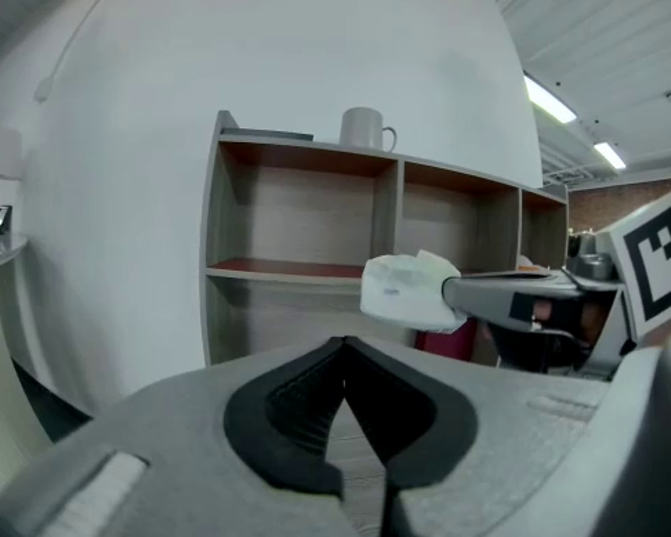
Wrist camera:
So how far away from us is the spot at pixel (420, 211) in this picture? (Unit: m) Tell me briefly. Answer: Roughly 0.465 metres from the viewpoint.
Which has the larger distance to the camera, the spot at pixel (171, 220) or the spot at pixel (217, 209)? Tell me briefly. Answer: The spot at pixel (171, 220).
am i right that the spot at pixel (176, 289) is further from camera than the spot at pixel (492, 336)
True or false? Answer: true
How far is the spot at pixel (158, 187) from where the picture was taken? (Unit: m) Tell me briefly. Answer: 0.383 metres or so.
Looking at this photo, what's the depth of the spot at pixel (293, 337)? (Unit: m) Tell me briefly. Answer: Looks like 0.480 metres.
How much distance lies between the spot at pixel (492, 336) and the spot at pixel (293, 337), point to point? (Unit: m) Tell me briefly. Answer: roughly 0.410 metres
